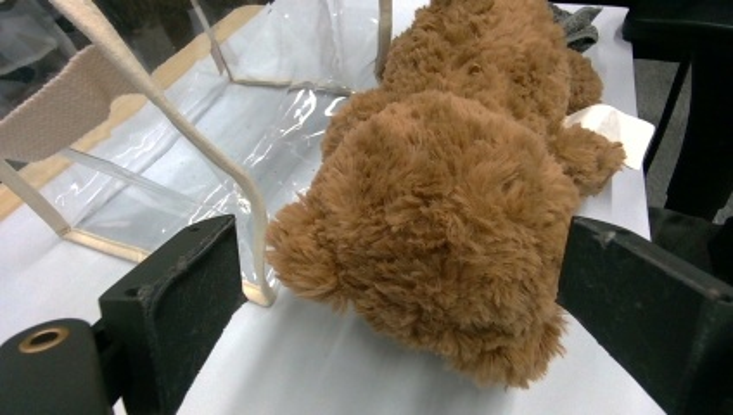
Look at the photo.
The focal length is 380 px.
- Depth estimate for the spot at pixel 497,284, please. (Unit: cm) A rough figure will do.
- Estimated at 14 cm.
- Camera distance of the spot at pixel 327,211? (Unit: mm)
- 167 mm from the camera.
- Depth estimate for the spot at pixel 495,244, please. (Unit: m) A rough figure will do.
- I'd estimate 0.13 m.
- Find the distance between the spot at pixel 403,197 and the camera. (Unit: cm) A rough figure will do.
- The depth is 14 cm.
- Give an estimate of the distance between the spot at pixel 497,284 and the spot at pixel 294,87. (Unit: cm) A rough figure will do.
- It's about 35 cm.
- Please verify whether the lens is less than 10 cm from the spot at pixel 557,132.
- no
